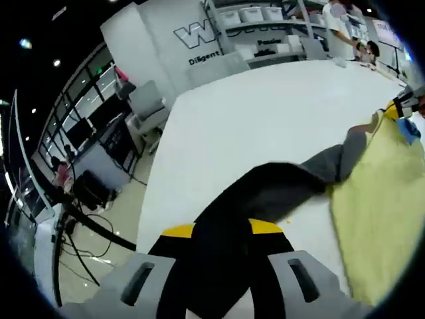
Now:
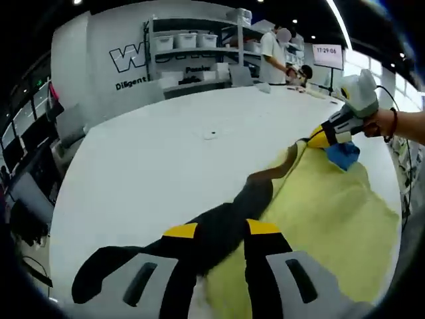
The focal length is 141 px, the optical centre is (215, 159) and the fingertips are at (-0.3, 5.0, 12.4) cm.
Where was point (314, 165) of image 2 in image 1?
[389, 132]
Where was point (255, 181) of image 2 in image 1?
[355, 131]
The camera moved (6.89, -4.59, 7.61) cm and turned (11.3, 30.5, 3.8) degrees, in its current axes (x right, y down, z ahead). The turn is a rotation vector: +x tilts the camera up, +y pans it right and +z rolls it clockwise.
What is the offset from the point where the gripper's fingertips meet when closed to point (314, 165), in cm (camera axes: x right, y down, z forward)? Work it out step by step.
Same point in image 1: (389, 132)
Lens distortion: too large to triangulate
Depth by eye: about 23.4 cm
Right of the camera: about 20.0 cm
Down from the camera: about 1.1 cm
From the fingertips = (right, down, depth) - fingertips = (20.0, 1.1, 23.4) - (-0.3, 5.0, 12.4) = (20.3, -3.9, 11.0) cm
Between the fingers? no
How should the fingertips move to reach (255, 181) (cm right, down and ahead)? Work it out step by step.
Same point in image 1: (355, 131)
Lens distortion: too large to triangulate
Depth by eye: about 19.0 cm
Right of the camera: about 5.5 cm
Down from the camera: about 3.1 cm
From the fingertips = (right, down, depth) - fingertips = (5.5, 3.1, 19.0) - (-0.3, 5.0, 12.4) = (5.8, -1.9, 6.6) cm
Between the fingers? no
